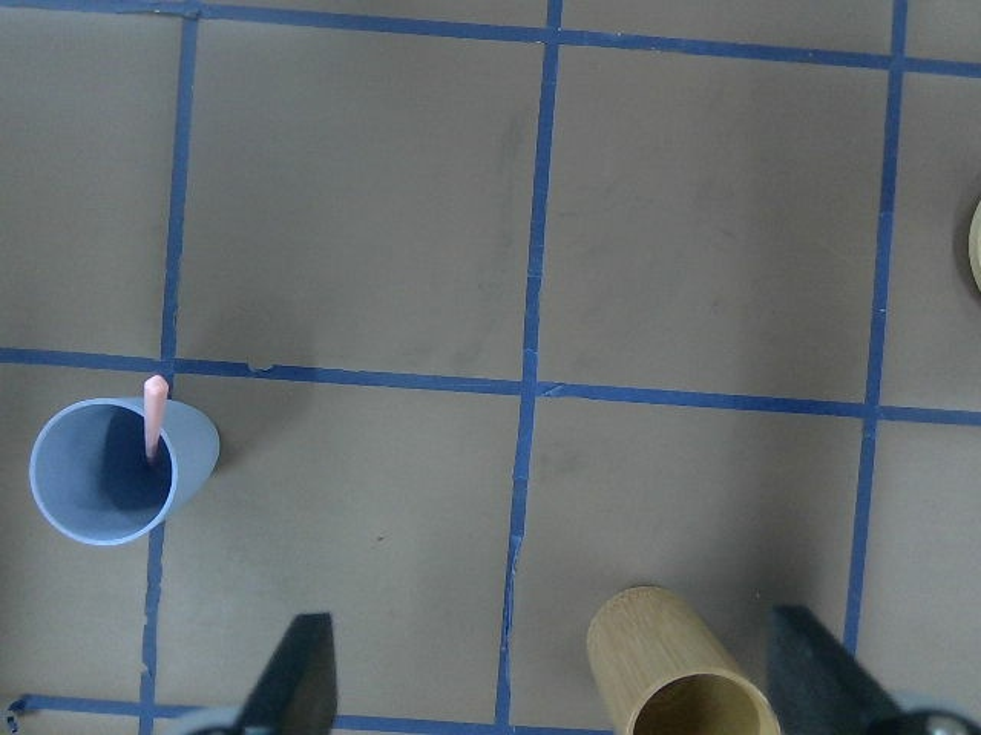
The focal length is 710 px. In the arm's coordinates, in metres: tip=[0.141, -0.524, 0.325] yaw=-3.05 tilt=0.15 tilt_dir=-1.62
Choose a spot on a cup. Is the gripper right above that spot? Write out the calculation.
Cup: pixel (108, 475)
Spot straight below the gripper: (504, 469)
Offset right in the image ~ -0.246 m
Offset up in the image ~ 0.005 m
Image right, in the arm's axes = (cos(yaw), sin(yaw)) = (cos(-3.05), sin(-3.05)) = (-0.996, -0.091)
Image up, in the arm's axes = (-sin(yaw), cos(yaw)) = (0.091, -0.996)
Move = offset right * image right + offset up * image up = -0.246 * (-0.996, -0.091) + 0.005 * (0.091, -0.996) = (0.245, 0.017) m
Target = tip + move = (0.141, -0.524) + (0.245, 0.017) = (0.386, -0.507) m
Length of the move = sqrt(0.245**2 + 0.017**2) = 0.246 m
Lined up (within 0.02 m)? 0.246 >= 0.02, so no
